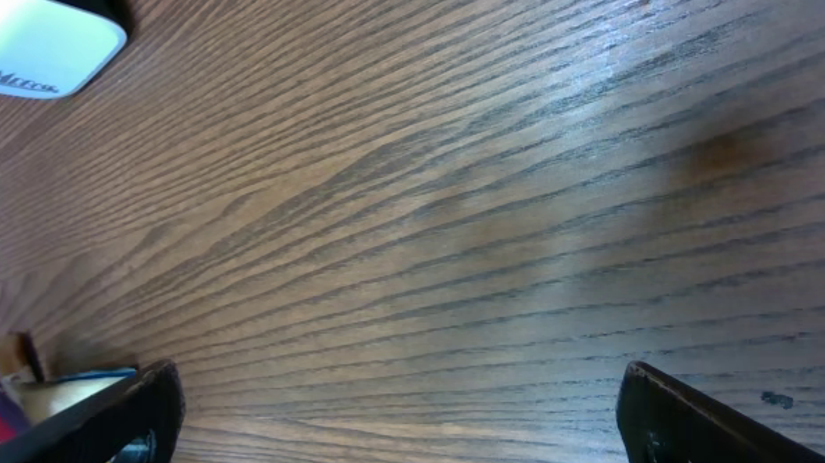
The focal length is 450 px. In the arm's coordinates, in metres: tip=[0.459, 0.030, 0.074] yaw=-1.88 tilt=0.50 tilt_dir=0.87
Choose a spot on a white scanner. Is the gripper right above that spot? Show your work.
White scanner: pixel (42, 34)
Where the gripper would land: (498, 268)
Offset right in the image ≈ -0.209 m
Offset up in the image ≈ 0.090 m
Image right, in the arm's axes = (cos(yaw), sin(yaw)) = (cos(-1.88), sin(-1.88)) = (-0.304, -0.953)
Image up, in the arm's axes = (-sin(yaw), cos(yaw)) = (0.953, -0.304)
Move = offset right × image right + offset up × image up = -0.209 × (-0.304, -0.953) + 0.090 × (0.953, -0.304) = (0.149, 0.172) m
New position = tip + move = (0.459, 0.030) + (0.149, 0.172) = (0.608, 0.202) m
Distance to move = √(0.149² + 0.172²) = 0.228 m
Lined up (within 0.02 m)? 0.228 ≥ 0.02, so no
